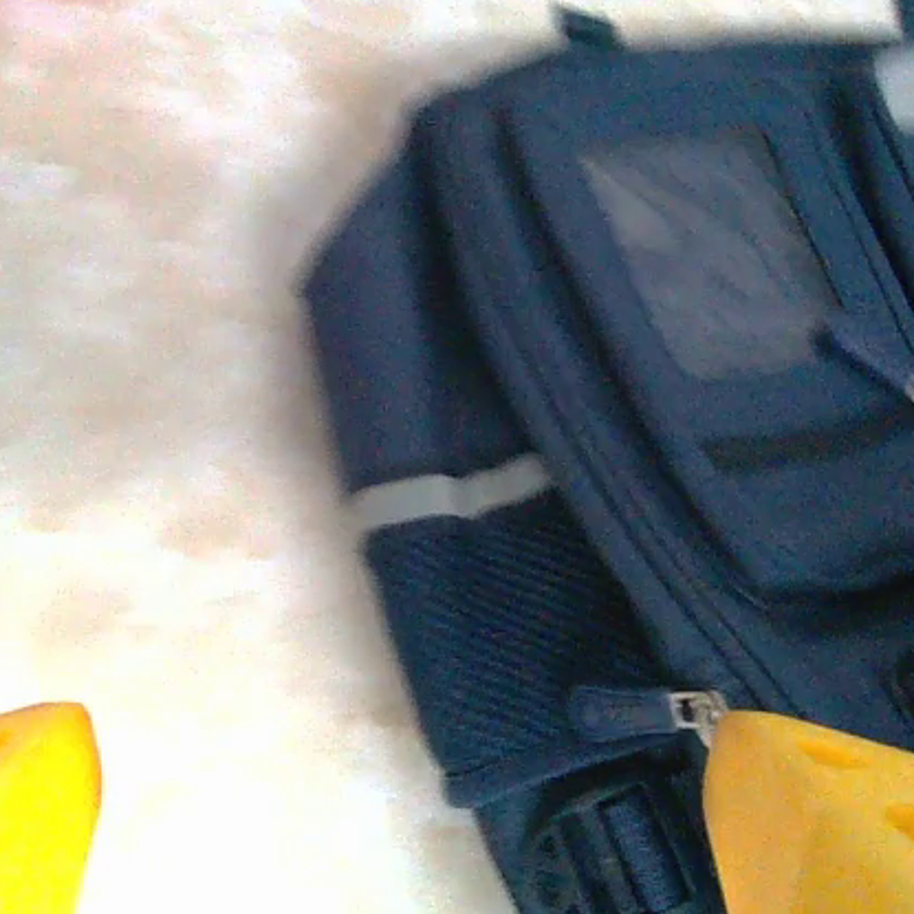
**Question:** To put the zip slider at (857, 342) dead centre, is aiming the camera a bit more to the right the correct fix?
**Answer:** yes

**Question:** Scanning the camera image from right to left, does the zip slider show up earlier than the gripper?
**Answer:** yes

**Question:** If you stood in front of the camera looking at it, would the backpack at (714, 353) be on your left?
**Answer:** yes

